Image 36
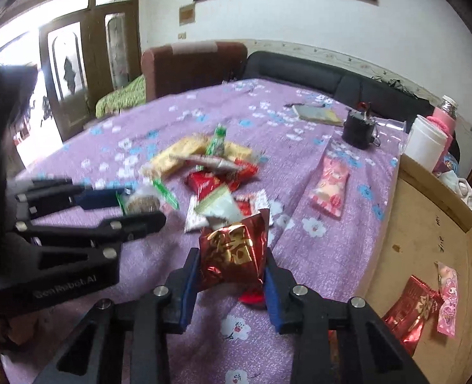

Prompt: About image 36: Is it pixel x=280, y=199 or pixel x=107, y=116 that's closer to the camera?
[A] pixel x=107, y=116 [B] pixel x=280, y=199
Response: [B] pixel x=280, y=199

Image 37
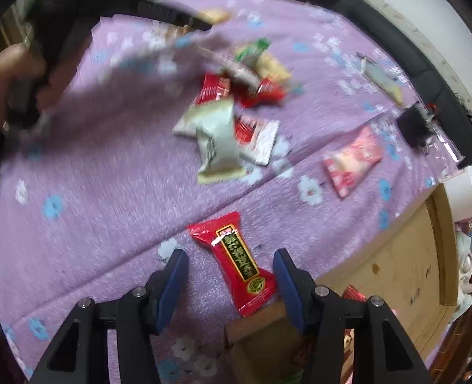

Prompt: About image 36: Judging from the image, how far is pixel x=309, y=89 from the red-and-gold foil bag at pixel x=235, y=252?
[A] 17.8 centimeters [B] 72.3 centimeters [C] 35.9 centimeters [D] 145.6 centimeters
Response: [D] 145.6 centimeters

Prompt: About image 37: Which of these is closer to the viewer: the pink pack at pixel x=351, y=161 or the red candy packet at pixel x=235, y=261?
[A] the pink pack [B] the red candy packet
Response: [B] the red candy packet

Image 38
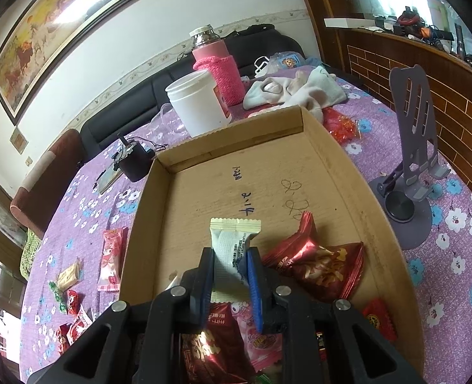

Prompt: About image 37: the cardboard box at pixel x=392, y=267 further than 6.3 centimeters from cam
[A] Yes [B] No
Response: [A] Yes

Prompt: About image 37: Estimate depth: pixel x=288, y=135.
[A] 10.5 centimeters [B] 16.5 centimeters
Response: [B] 16.5 centimeters

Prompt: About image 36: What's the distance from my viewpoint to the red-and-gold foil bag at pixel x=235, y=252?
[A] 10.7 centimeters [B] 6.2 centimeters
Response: [A] 10.7 centimeters

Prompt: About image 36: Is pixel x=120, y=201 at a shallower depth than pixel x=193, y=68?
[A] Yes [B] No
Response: [A] Yes

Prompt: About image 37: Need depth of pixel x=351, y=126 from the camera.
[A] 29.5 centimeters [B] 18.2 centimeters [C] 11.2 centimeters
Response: [B] 18.2 centimeters

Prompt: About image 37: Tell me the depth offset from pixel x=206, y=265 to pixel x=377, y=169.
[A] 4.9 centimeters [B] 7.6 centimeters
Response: [A] 4.9 centimeters

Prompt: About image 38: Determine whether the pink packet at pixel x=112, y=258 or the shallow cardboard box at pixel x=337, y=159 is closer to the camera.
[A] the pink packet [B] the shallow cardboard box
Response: [B] the shallow cardboard box

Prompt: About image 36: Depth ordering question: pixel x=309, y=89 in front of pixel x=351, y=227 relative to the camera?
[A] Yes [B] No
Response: [B] No

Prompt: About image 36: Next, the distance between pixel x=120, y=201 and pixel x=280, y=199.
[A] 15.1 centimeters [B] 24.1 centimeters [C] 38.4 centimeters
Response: [A] 15.1 centimeters

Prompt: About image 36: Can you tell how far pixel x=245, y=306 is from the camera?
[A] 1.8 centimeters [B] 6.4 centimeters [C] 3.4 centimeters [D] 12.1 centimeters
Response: [D] 12.1 centimeters

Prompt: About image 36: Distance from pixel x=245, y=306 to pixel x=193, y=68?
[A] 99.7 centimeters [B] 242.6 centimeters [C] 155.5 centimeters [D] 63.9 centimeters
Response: [C] 155.5 centimeters

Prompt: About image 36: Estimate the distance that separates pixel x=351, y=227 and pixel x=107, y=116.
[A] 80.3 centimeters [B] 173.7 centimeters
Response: [B] 173.7 centimeters

